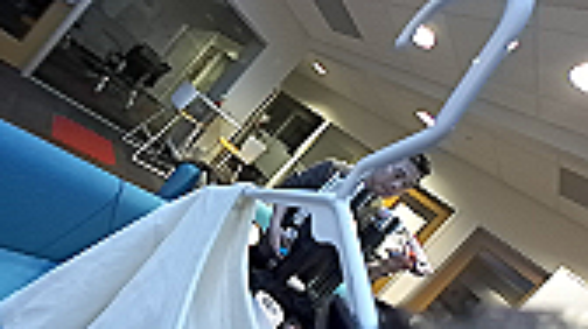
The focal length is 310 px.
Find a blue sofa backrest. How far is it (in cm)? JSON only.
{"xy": [68, 204], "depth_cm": 94.1}
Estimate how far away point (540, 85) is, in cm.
223.2
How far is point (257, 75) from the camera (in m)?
4.18
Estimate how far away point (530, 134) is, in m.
2.49
